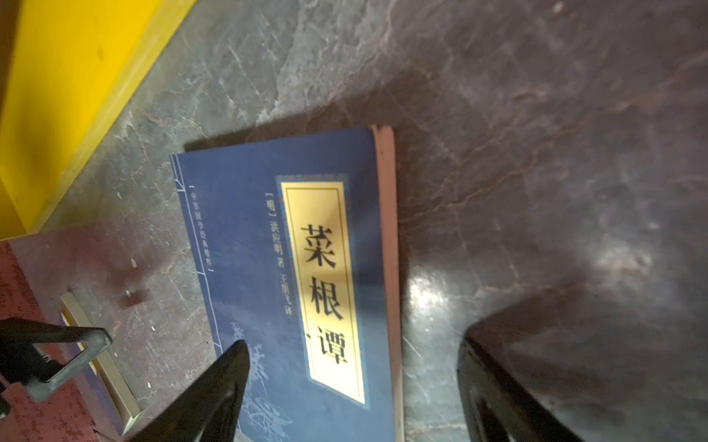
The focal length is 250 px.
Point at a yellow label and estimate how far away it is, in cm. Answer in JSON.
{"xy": [315, 207], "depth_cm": 9.2}
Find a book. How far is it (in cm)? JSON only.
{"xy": [288, 204], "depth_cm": 9.9}
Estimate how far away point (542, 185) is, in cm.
7.1
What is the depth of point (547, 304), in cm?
7.7
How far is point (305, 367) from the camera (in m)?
0.121
